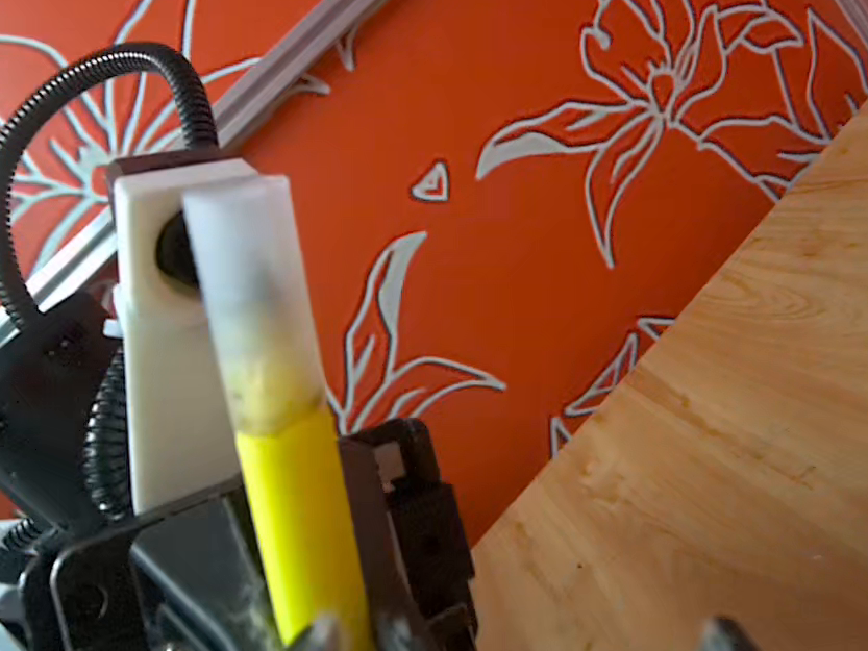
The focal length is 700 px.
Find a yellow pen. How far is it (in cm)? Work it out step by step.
Pixel: (246, 260)
Edge pixels: (259, 550), (354, 532)
Span in pixels = √((354 − 259)² + (550 − 532)²) = 97 px
Real span ≈ 1.5 cm
Depth = focal length × real span ÷ span in pixels = 700 × 1.5 ÷ 97 = 10.8 cm
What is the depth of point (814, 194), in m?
0.681
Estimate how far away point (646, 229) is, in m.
0.742
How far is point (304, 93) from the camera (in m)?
0.642
